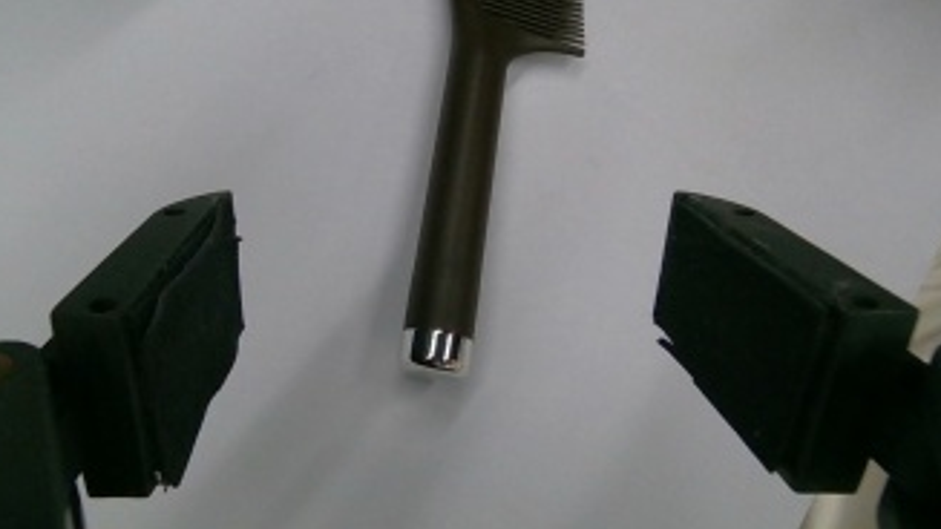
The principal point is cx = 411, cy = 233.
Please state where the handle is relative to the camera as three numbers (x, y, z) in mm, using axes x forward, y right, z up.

(163, 8, -17)

